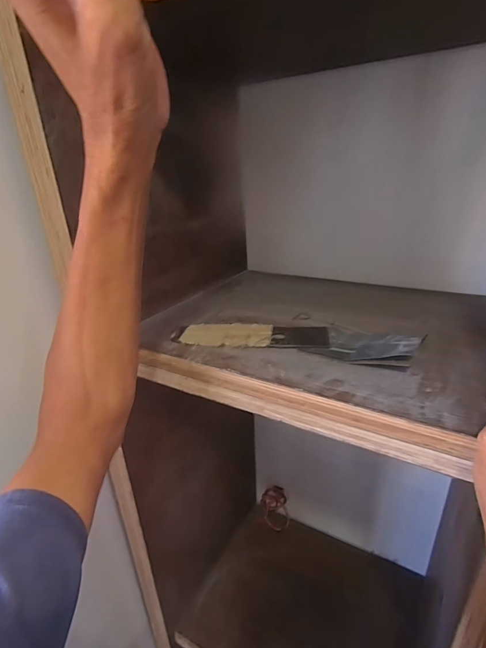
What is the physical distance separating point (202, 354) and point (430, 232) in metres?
0.359

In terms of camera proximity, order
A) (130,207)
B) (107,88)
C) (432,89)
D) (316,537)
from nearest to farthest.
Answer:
1. (107,88)
2. (130,207)
3. (432,89)
4. (316,537)

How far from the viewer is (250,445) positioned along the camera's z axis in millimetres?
812

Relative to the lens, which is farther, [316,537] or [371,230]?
[316,537]

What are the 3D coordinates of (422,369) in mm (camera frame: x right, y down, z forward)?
(165, 42, 324)

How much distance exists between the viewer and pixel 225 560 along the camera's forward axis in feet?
2.437

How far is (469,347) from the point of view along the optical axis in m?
0.352

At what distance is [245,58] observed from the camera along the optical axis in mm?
518

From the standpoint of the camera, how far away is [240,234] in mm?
604

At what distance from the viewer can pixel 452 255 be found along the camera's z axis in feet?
1.585

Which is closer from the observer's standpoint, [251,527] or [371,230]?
[371,230]

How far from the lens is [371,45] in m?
0.471

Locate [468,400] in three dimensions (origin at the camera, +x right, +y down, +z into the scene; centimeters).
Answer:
(17.8, 6.1, 27.5)

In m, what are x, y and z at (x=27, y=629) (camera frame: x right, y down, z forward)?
(-0.123, 0.175, 0.201)

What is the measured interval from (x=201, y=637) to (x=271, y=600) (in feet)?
0.477

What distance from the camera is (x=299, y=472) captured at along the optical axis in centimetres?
81.3

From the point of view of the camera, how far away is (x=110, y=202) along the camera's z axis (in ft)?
0.760

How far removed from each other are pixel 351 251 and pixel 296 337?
24.2cm

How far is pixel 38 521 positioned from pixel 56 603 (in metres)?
0.051

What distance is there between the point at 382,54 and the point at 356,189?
0.163 meters

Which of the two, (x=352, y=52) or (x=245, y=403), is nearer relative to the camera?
(x=245, y=403)

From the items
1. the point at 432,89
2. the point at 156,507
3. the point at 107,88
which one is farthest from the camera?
the point at 156,507

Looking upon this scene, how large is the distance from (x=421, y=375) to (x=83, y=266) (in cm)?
29.0
